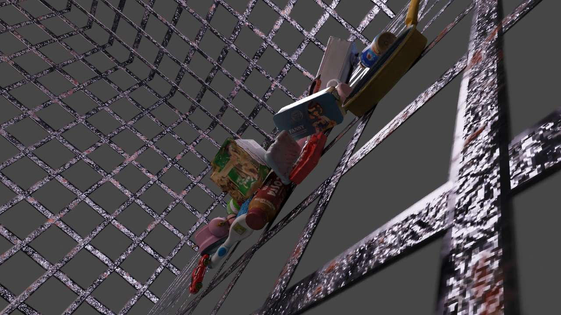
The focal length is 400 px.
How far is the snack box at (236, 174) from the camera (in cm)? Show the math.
Opposite edges: (258, 143), (222, 190)
Physical size ≈ 13.1 cm
Size in pixels = √((258 − 222)² + (190 − 143)²) = 59 px
Distance = focal length × physical size / size in pixels = 400 × 13.1 / 59 = 88.8 cm
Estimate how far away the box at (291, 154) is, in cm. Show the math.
Opposite edges: (264, 155), (321, 155)
Physical size ≈ 12.7 cm
Size in pixels = 321 − 264 = 57 px
Distance = focal length × physical size / size in pixels = 400 × 12.7 / 57 = 89.1 cm
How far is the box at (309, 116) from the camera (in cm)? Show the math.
Opposite edges: (277, 129), (341, 101)
Physical size ≈ 17.5 cm
Size in pixels = √((341 − 277)² + (129 − 101)²) = 70 px
Distance = focal length × physical size / size in pixels = 400 × 17.5 / 70 = 100.0 cm
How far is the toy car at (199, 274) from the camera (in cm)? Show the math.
Opposite edges: (204, 254), (193, 294)
Physical size ≈ 10.7 cm
Size in pixels = √((204 − 193)² + (294 − 254)²) = 41 px
Distance = focal length × physical size / size in pixels = 400 × 10.7 / 41 = 104.4 cm
